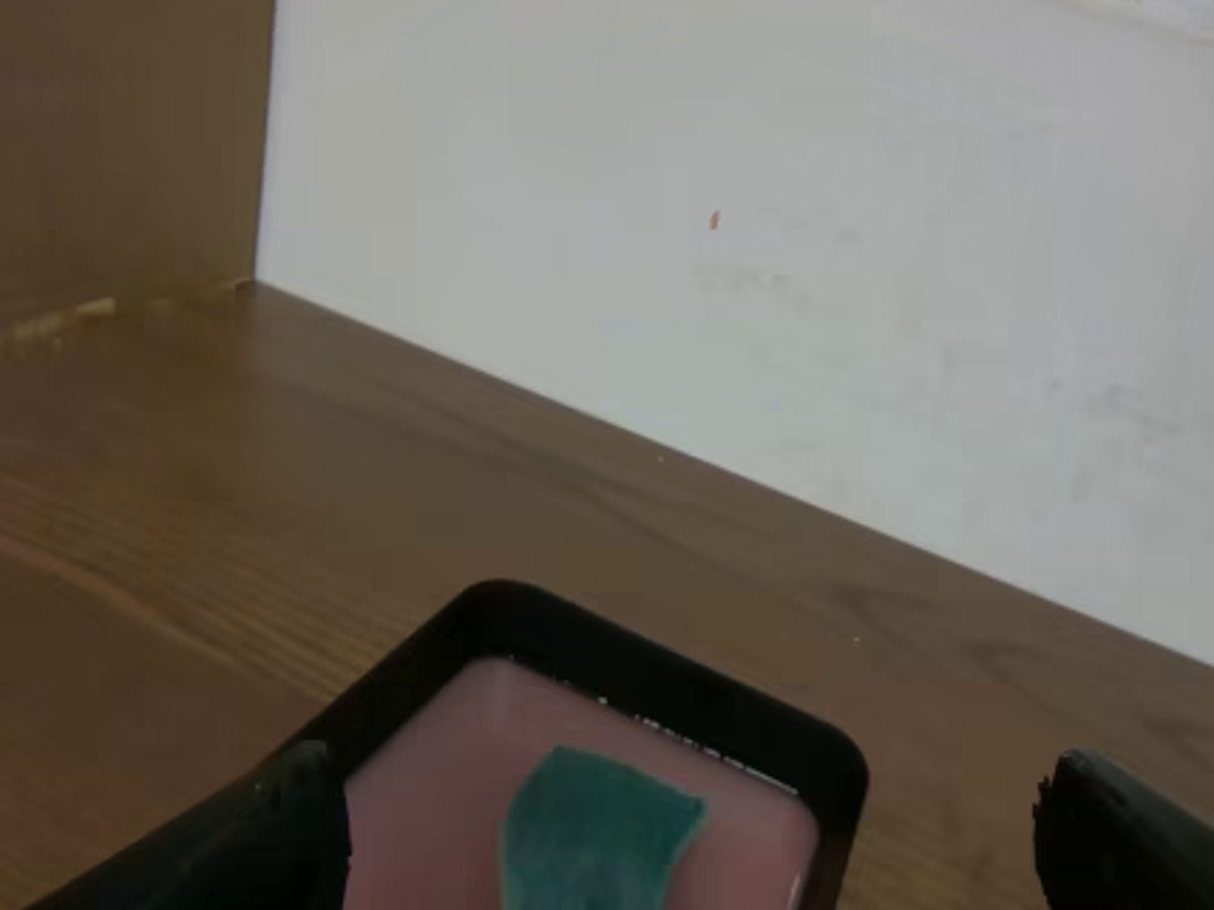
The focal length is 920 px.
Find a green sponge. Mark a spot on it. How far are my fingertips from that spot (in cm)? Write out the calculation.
Where the fingertips would meet: at (686, 796), depth ≈ 9.5 cm
Green sponge: at (597, 832), depth ≈ 31.8 cm
Ahead = object depth − fingertip depth = 31.8 − 9.5 = 22.3 cm
Right of the fingertips ≈ -3.3 cm
Down from the fingertips ≈ 9.2 cm
Distance = √(ahead² + right² + down²) = √(22.3² + (-3.3)² + 9.2²) = 24.3 cm
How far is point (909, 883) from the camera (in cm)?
37.6
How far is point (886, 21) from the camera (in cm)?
53.3
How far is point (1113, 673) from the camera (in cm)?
56.5
